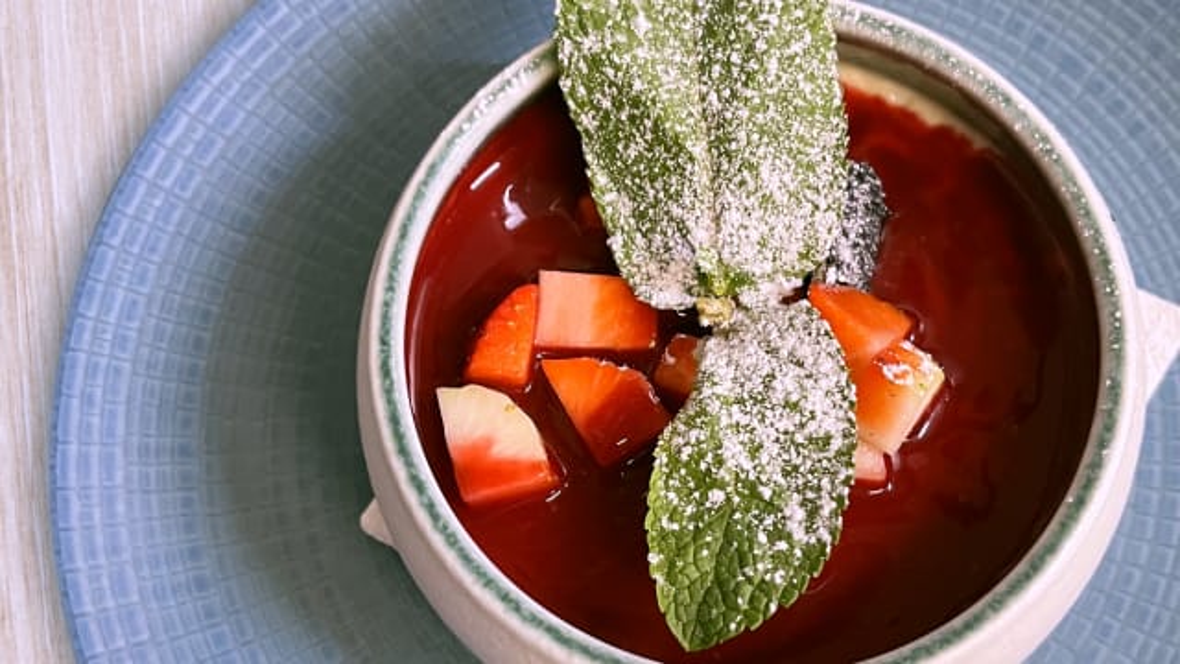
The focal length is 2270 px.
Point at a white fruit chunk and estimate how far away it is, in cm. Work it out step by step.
Position in the image: (493, 447)
Endpoints: (447, 388), (531, 495)
Apparent span = √((531 − 447)² + (495 − 388)²) = 136 px
Actual span ≈ 1.8 cm
Distance = focal length × actual span / apparent span = 2270 × 1.8 / 136 = 30.0 cm
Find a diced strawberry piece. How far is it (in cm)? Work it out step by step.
Position in the image: (607, 406)
Endpoints: (542, 360), (649, 441)
Apparent span = √((649 − 542)² + (441 − 360)²) = 134 px
Actual span ≈ 1.8 cm
Distance = focal length × actual span / apparent span = 2270 × 1.8 / 134 = 30.5 cm
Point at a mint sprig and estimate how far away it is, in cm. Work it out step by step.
Position in the image: (751, 476)
Endpoints: (699, 646), (802, 303)
Apparent span = √((802 − 699)² + (646 − 303)²) = 358 px
Actual span ≈ 4.6 cm
Distance = focal length × actual span / apparent span = 2270 × 4.6 / 358 = 29.2 cm
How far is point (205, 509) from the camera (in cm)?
33.6
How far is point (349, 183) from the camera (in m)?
0.351
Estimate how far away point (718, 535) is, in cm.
29.0
